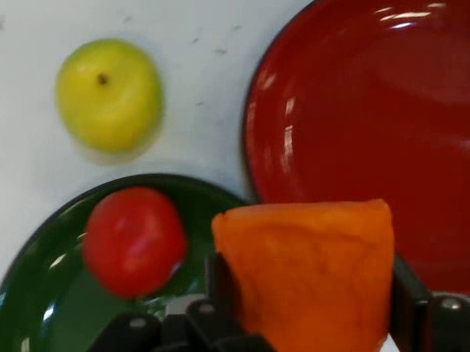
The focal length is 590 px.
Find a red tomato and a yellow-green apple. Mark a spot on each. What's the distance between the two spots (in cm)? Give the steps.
Red tomato: at (135, 241), depth ≈ 38.3 cm
Yellow-green apple: at (108, 93), depth ≈ 41.9 cm
Offset in the image plane ≈ 10.3 cm
Depth offset = 41.9 − 38.3 = 3.6 cm
Distance = √(offset in the image plane² + depth offset²) = √(10.3² + 3.6²) = 10.9 cm
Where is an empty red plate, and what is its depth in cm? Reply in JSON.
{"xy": [391, 112], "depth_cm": 43.3}
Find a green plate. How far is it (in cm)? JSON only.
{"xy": [38, 338], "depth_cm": 42.9}
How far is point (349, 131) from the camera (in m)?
0.434
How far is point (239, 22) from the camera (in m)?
0.495
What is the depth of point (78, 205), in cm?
43.5
